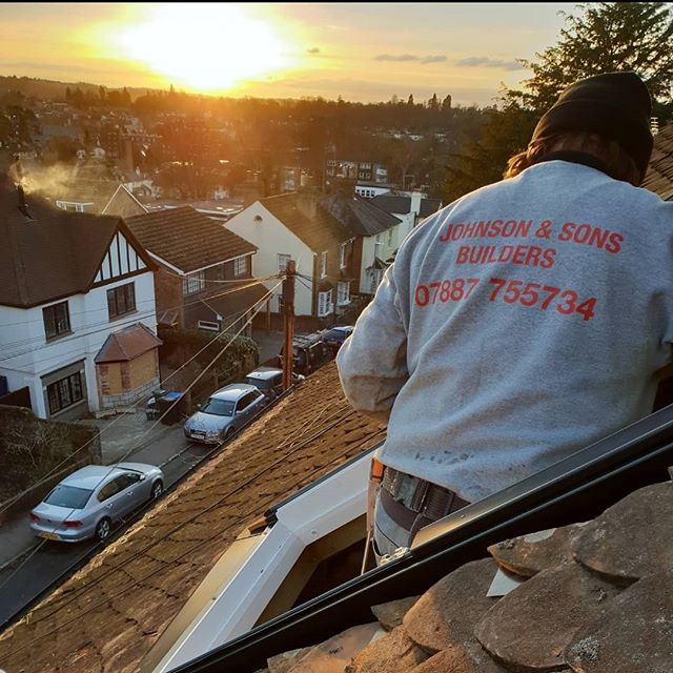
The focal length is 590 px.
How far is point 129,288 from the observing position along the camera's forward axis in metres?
15.3

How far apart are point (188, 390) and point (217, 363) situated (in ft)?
10.2

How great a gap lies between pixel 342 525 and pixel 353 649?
967mm

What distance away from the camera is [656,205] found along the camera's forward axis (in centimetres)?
113

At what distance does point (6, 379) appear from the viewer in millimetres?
12305

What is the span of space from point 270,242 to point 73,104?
843cm

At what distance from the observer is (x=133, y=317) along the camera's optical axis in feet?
50.3

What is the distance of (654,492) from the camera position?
0.80 metres

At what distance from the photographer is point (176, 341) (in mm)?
15812

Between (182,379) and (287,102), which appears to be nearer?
(182,379)

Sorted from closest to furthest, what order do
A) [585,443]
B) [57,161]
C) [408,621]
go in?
[408,621] < [585,443] < [57,161]

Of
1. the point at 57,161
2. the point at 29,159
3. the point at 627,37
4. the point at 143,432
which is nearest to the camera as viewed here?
the point at 627,37

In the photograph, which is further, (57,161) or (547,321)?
(57,161)

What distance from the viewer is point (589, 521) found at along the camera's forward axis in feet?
2.82

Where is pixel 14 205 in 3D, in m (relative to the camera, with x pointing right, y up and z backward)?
(-7.22, 2.93, -13.33)

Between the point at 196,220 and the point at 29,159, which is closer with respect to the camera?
the point at 29,159

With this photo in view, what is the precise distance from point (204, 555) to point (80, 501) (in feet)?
22.8

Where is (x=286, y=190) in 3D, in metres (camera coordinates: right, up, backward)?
(-2.31, 6.72, -27.45)

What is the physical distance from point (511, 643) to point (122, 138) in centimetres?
2747

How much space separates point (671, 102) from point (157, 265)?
12.3 metres

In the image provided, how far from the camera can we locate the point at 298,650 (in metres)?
1.13

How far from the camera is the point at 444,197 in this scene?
13031mm

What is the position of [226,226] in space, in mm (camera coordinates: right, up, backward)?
(-3792, 3792, -20516)
